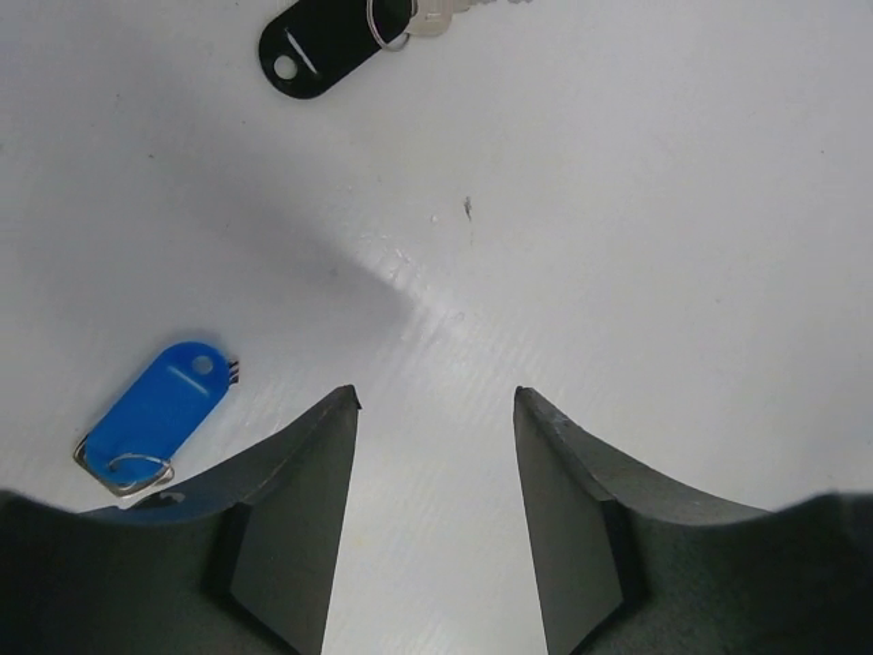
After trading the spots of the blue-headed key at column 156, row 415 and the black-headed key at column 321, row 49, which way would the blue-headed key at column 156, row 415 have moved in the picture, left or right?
right
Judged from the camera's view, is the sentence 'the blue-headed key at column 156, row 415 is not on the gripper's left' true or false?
false
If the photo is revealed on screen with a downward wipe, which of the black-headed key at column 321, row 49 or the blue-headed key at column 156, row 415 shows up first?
the black-headed key
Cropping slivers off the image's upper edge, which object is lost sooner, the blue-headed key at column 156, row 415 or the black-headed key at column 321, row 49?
the black-headed key
